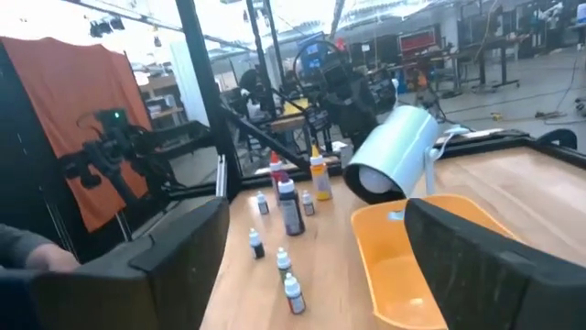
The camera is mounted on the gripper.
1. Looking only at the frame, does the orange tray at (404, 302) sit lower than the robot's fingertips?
Yes.
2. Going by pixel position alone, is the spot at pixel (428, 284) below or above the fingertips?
Below.
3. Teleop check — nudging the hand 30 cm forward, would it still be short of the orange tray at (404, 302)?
No.
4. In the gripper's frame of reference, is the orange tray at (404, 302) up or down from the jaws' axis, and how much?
Down: 19.9 cm.
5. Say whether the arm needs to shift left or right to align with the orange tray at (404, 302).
Right.
